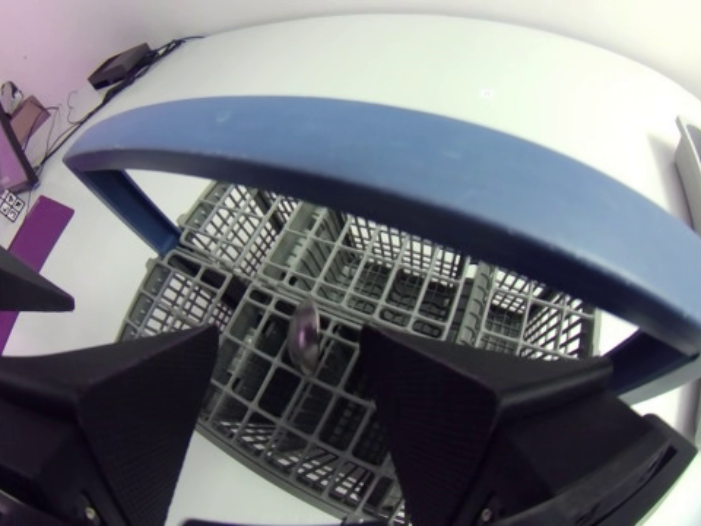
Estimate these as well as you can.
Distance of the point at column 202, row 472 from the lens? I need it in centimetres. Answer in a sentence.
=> The camera sees the point at column 202, row 472 at a depth of 21.4 centimetres.
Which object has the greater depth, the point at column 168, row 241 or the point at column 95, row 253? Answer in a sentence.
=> Depth comparison of the point at column 168, row 241 and the point at column 95, row 253: the farther is the point at column 95, row 253.
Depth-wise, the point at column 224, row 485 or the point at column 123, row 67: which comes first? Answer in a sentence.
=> In the comparison between the point at column 224, row 485 and the point at column 123, row 67, the closer to the camera is the point at column 224, row 485.
